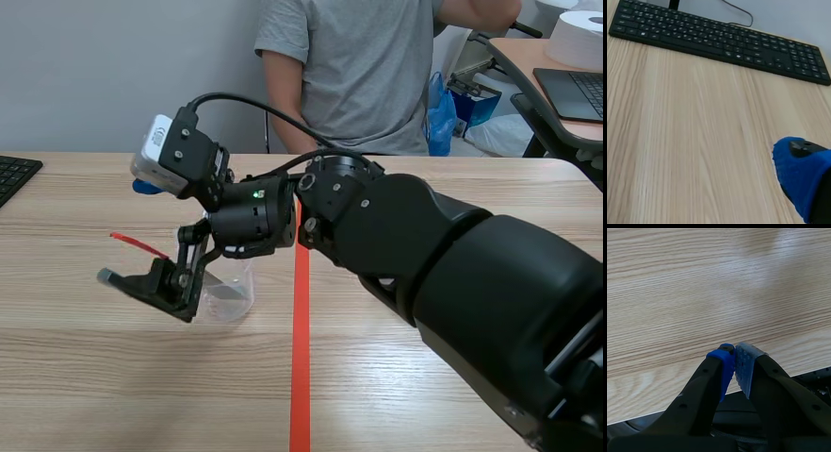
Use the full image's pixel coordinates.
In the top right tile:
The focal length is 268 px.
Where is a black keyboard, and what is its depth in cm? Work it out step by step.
Location: (720, 39)
Edge pixels: (613, 16), (826, 65)
Span in pixels = √((826 − 613)² + (65 − 16)²) = 219 px
Actual span ≈ 41.6 cm
Distance from the camera = focal length × actual span ÷ span in pixels = 268 × 41.6 ÷ 219 = 50.9 cm
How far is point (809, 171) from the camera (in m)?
0.091
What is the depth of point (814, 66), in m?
0.519
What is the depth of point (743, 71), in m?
0.467
